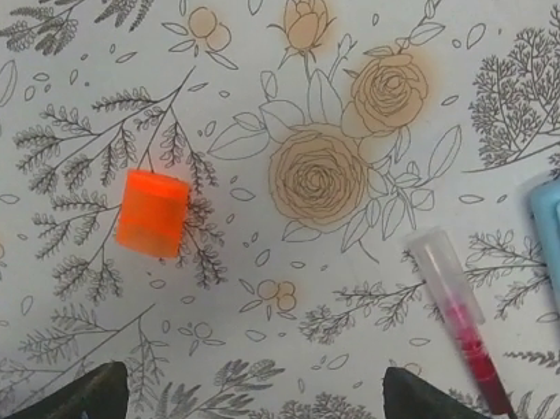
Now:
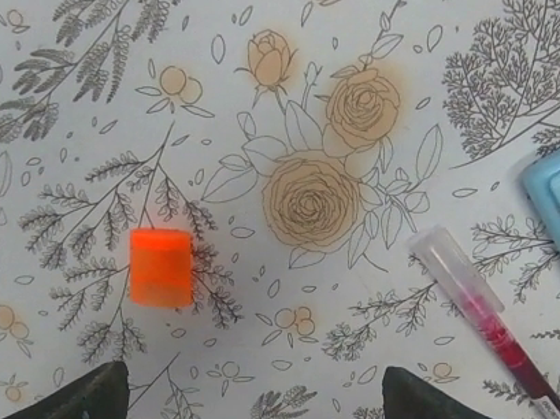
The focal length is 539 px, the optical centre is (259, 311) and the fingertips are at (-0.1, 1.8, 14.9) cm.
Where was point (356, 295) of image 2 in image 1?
[343, 280]
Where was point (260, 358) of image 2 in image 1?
[235, 324]
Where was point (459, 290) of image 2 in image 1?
[445, 295]
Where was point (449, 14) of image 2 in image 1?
[495, 14]
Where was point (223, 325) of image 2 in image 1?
[205, 284]
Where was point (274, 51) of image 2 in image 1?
[312, 14]
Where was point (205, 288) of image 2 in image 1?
[194, 243]
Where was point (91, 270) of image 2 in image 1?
[80, 202]
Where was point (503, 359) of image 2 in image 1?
[472, 371]
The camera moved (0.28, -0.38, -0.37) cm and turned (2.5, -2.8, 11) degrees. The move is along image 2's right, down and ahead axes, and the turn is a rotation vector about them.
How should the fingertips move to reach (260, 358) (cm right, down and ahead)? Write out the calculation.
In image 1: (235, 324)
Lens distortion: small
Without the rotation = (235, 324) rotated by (-2.5, 2.8, -11) degrees = (266, 349)
Parallax in y = 349 - 358 = -9 px, too small to triangulate
Depth by eye: about 24.5 cm
Right of the camera = (x - centre x) * depth / focal length = (260 - 259) * 24.5 / 539 = 0.0 cm
Down from the camera = (y - centre y) * depth / focal length = (358 - 311) * 24.5 / 539 = 2.1 cm
Offset = (right, down, depth) - fingertips = (0.0, 2.1, 24.5) - (-0.1, 1.8, 14.9) = (0.1, 0.3, 9.6) cm
Between the fingers? no
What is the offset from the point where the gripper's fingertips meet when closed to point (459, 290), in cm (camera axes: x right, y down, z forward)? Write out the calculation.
In image 1: (445, 295)
Lens distortion: small
Without the rotation = (445, 295) rotated by (-2.5, 2.8, -11) degrees = (470, 280)
Parallax in x = 470 - 459 = 11 px
Pixels from centre = 470 - 259 = 211 px
Depth = (focal length * move right - pixels from centre * move ahead) / parallax = (539 * 0.28 - 211 * (-0.37)) / 11 = (150.92 - (-78.07)) / 11 = 228.99 / 11 = 20.8 cm
Right of the camera = (x - centre x) * depth / focal length = (459 - 259) * 20.8 / 539 = 7.7 cm
Down from the camera = (y - centre y) * depth / focal length = (290 - 311) * 20.8 / 539 = -0.8 cm
Offset = (right, down, depth) - fingertips = (7.7, -0.8, 20.8) - (-0.1, 1.8, 14.9) = (7.8, -2.6, 5.9) cm
Between the fingers? no
